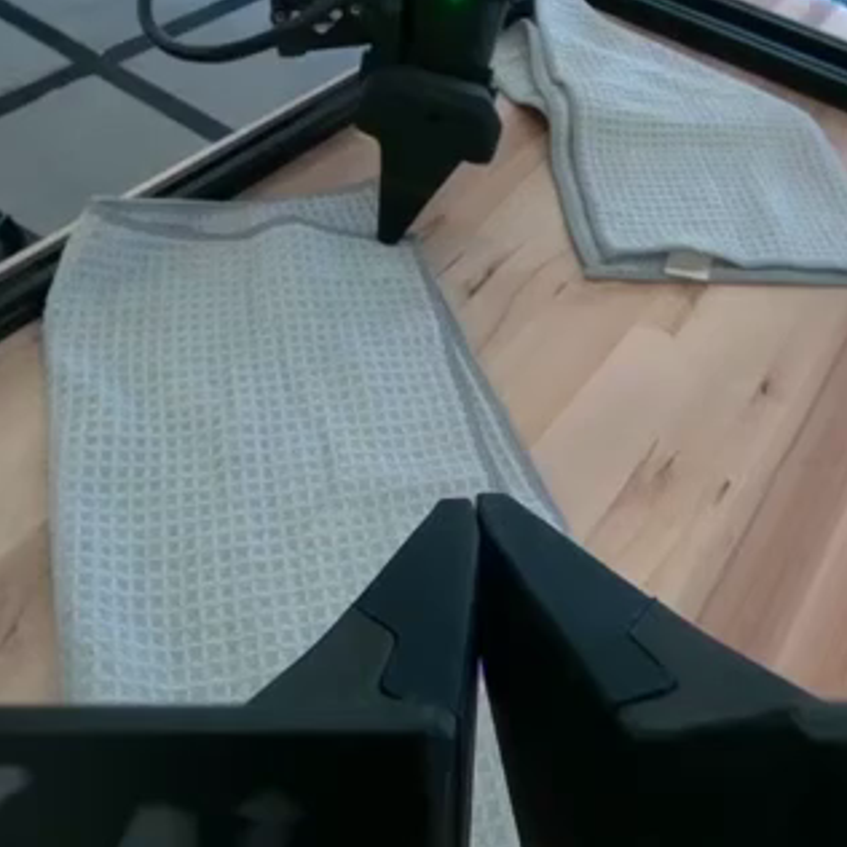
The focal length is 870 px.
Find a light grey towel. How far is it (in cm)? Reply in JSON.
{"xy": [277, 411], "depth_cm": 40.1}
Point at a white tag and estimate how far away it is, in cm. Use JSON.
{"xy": [687, 264], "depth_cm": 50.2}
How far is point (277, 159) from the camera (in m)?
0.523
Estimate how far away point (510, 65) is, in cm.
63.7
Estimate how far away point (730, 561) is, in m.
0.373
